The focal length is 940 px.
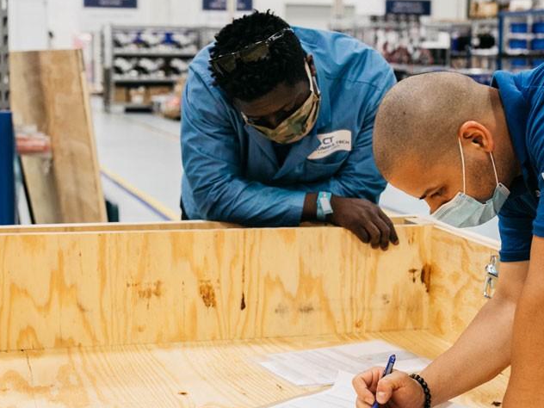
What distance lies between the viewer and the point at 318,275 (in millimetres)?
2300

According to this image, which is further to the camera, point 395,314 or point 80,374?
point 395,314

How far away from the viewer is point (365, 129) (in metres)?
2.68

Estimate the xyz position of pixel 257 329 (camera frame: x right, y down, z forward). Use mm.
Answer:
(-34, 304, 2268)

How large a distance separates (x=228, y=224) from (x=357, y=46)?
2.34 feet

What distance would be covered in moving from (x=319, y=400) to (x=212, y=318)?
1.63 ft

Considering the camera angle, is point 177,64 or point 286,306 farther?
point 177,64

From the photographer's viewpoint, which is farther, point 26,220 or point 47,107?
point 26,220

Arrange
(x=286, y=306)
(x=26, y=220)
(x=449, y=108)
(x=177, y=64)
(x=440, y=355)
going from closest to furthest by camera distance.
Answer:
1. (x=449, y=108)
2. (x=440, y=355)
3. (x=286, y=306)
4. (x=26, y=220)
5. (x=177, y=64)

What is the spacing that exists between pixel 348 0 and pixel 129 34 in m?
6.89

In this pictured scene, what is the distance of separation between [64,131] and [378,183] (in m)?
2.06

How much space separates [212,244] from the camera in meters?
2.22

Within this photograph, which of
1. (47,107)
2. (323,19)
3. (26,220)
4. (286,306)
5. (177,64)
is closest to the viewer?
(286,306)

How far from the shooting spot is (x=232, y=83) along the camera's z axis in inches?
90.5

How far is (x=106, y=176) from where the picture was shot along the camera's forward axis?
921cm

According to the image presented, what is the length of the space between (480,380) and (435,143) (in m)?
0.56

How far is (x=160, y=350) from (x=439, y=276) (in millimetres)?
719

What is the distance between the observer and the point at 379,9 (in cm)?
2402

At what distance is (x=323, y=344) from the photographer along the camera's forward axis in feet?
7.27

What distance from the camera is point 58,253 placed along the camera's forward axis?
214cm

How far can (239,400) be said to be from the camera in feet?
5.99

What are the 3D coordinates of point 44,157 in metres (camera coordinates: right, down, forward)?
(-1.16, -0.23, 4.79)

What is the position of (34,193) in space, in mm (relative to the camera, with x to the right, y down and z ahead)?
(-1334, -60, 5305)
